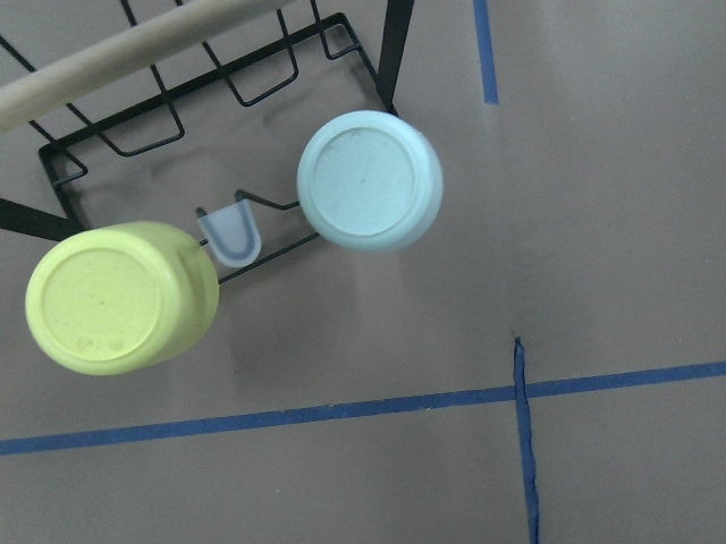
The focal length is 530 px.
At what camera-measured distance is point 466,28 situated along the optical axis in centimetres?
38.3

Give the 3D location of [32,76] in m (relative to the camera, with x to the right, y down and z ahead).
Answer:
(-0.120, -0.072, 0.190)

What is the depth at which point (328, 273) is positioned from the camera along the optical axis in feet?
1.208

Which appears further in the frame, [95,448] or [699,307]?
[699,307]

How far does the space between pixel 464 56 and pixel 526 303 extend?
18.4 cm

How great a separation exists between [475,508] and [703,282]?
231 mm

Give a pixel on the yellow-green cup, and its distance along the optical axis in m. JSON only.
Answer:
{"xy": [119, 297], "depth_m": 0.206}

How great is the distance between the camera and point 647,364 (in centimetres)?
37.6

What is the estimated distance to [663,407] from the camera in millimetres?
375

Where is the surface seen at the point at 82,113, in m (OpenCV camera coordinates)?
(-0.195, -0.112, 0.365)

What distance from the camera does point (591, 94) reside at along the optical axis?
385 millimetres

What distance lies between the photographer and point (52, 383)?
35.5cm

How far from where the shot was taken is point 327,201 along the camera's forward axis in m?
0.221

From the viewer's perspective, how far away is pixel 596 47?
387mm

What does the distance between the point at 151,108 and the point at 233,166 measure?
6.9 centimetres

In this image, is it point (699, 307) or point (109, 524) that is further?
point (699, 307)

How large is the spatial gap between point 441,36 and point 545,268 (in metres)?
0.183
